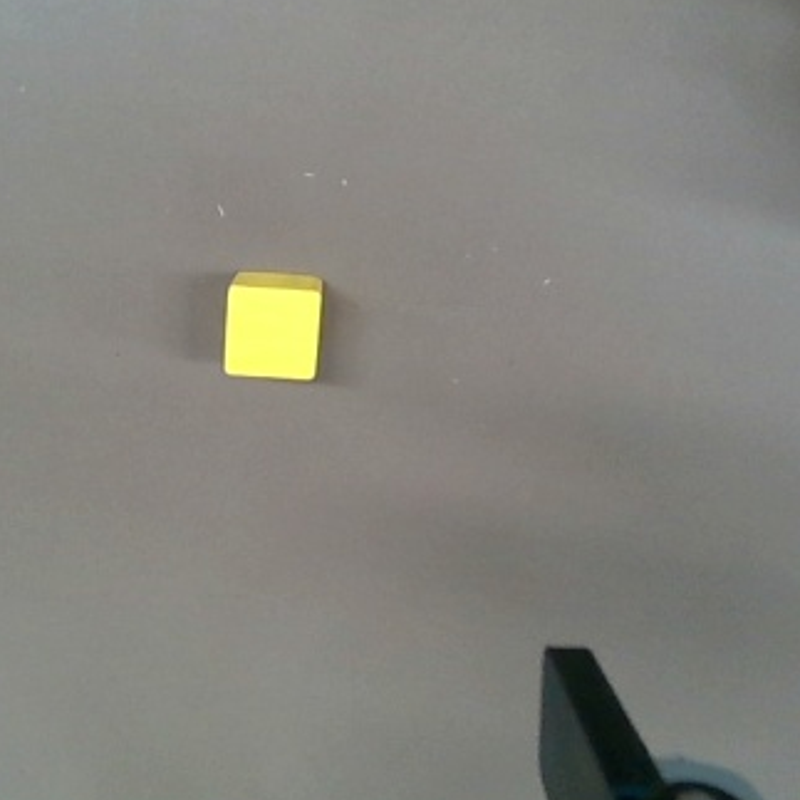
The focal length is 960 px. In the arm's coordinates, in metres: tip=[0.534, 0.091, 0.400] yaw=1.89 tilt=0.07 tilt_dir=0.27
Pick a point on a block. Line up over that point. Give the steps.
Block: at (273, 305)
Going straight down, the gripper lands at: (308, 307)
Error right in the picture ≈ -0.019 m
Error up in the picture ≈ 0.001 m
Picture right, in the arm's axes = (cos(yaw), sin(yaw)) = (cos(1.89), sin(1.89)) = (-0.314, 0.949)
Picture up, in the arm's axes = (-sin(yaw), cos(yaw)) = (-0.949, -0.314)
Move = error right · picture right + error up · picture up = -0.019 · (-0.314, 0.949) + 0.001 · (-0.949, -0.314) = (0.005, -0.018) m
Goal = tip + move = (0.534, 0.091) + (0.005, -0.018) = (0.539, 0.073) m
Length of the move = √(0.005² + (-0.018)²) = 0.019 m
Lined up before moving (within 0.02 m)? 0.019 < 0.02, so yes
